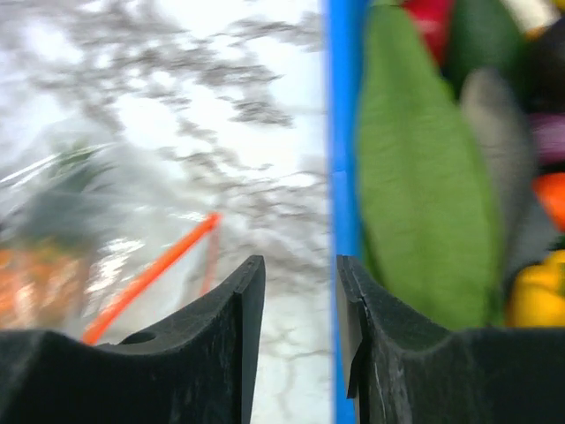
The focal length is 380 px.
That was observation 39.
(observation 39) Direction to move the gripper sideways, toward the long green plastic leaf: right.
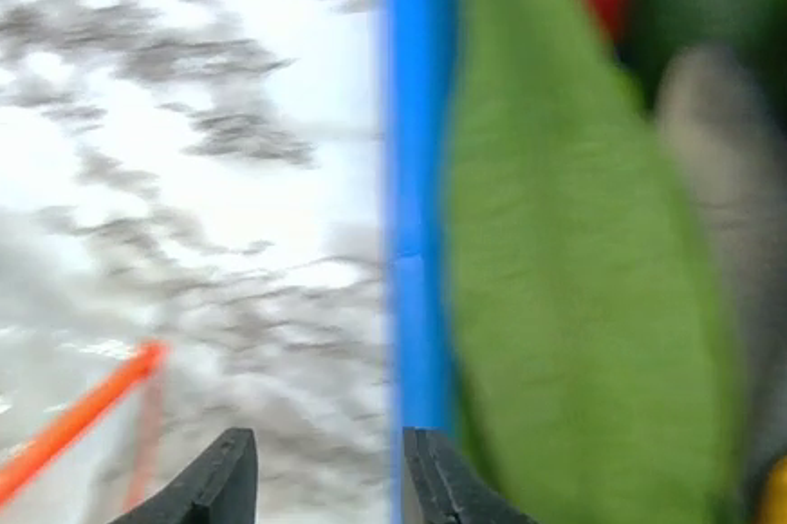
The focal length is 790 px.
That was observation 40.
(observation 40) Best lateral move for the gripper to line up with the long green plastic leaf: right.
